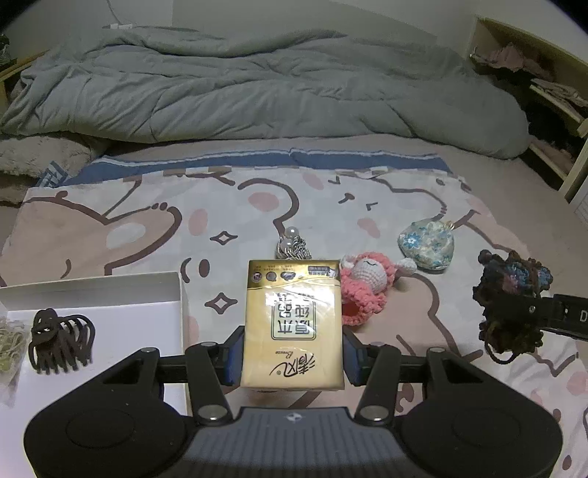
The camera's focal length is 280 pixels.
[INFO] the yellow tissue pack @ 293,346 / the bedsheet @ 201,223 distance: 29.1 centimeters
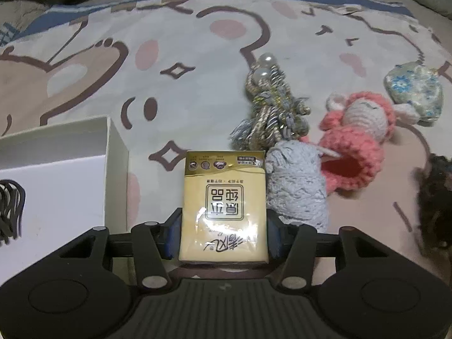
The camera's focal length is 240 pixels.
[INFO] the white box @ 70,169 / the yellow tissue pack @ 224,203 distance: 15.2 centimeters
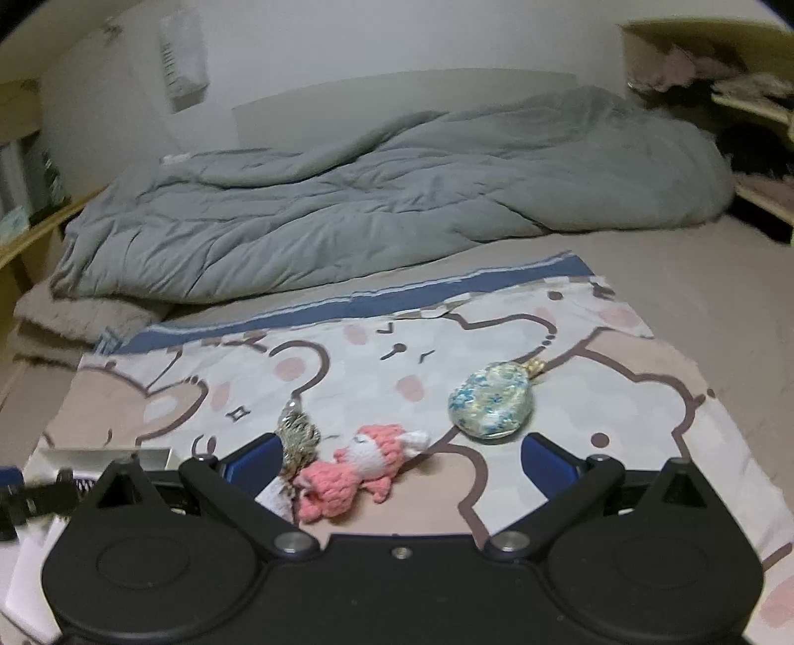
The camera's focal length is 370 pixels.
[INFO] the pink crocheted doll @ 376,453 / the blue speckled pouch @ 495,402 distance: 12.8 centimeters
